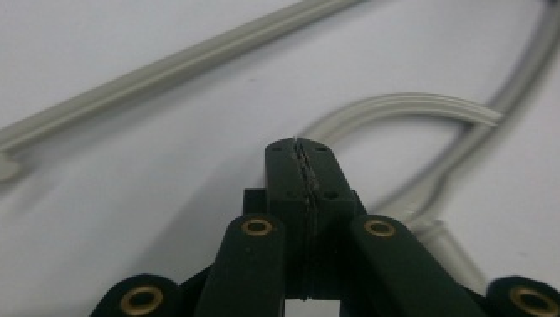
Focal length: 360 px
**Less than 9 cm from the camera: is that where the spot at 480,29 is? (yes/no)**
No

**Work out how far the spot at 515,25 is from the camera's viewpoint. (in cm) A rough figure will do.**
19 cm

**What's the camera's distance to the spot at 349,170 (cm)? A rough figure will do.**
15 cm

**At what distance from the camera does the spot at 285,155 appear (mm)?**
104 mm

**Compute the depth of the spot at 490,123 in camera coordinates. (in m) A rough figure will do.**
0.15 m

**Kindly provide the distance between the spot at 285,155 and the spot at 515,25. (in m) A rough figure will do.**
0.16 m

